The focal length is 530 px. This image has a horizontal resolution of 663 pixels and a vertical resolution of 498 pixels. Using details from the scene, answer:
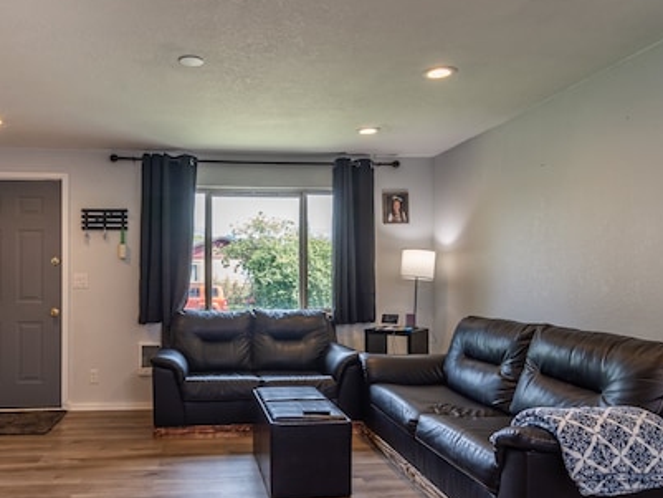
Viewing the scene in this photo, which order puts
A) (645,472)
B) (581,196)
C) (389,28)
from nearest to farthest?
1. (645,472)
2. (389,28)
3. (581,196)

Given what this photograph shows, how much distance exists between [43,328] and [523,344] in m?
3.91

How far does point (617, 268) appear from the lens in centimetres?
314

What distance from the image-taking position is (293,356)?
15.0ft

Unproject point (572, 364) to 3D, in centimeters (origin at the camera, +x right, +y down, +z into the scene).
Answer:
(123, 61, 292)

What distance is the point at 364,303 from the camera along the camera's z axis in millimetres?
5121

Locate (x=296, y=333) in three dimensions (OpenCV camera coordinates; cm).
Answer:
(-32, 75, 468)

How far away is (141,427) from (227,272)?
1634 millimetres

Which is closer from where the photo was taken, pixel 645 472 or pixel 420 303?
pixel 645 472

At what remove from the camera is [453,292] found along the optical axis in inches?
197

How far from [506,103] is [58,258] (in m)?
3.85

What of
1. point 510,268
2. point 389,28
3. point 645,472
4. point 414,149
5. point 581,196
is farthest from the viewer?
point 414,149

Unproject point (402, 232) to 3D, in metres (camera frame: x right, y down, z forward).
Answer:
(0.67, -0.15, 5.39)

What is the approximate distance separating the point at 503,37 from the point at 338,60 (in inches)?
31.6

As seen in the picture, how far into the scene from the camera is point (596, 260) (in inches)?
130

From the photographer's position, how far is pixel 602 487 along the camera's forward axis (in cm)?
213

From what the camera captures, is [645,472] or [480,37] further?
[480,37]

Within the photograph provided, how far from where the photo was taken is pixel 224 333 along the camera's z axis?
4526 mm

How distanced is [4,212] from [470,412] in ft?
13.7

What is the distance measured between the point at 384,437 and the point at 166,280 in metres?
2.30

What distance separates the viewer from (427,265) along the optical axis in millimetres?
4915

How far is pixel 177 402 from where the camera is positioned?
12.8ft

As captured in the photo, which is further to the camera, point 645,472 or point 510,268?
point 510,268
